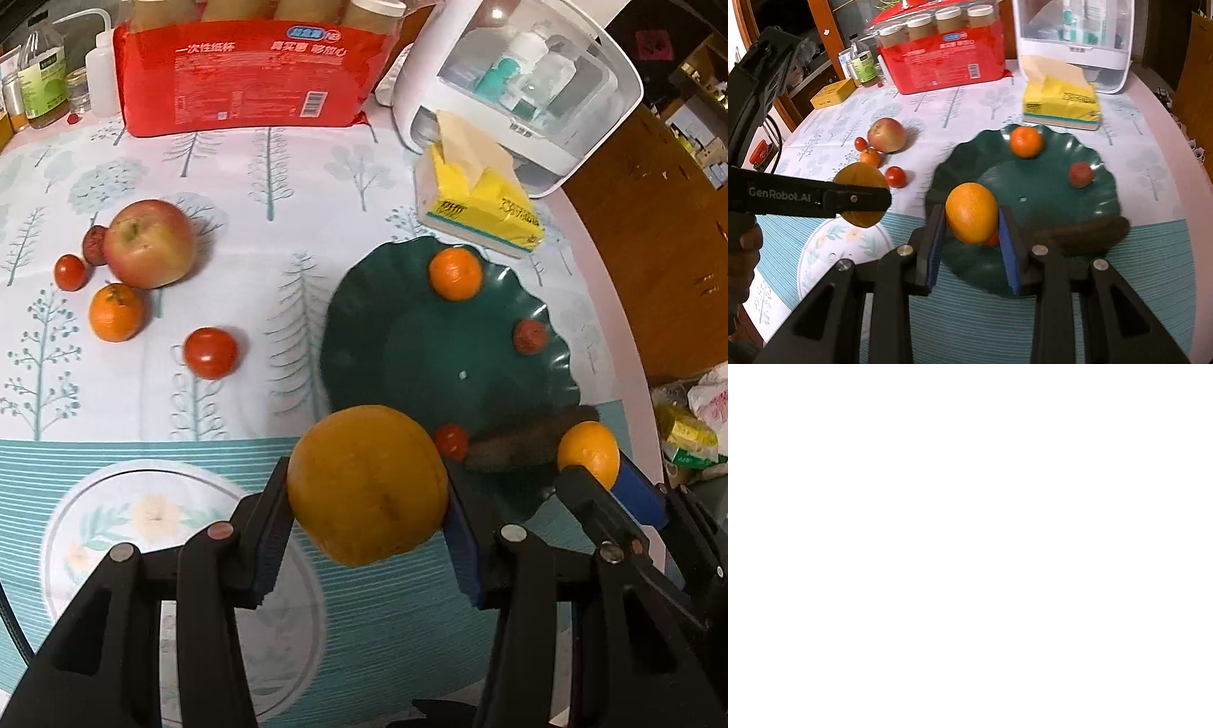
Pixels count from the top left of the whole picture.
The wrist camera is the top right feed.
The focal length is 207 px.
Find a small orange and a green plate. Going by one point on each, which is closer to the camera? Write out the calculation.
Small orange: pixel (971, 217), depth ≈ 10.3 cm
Green plate: pixel (1099, 205), depth ≈ 21.4 cm
Compare the depths: 10.3 < 21.4
Closer to the camera: small orange
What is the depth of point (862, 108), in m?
0.520
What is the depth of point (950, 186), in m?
0.272
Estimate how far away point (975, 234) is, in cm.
10.3
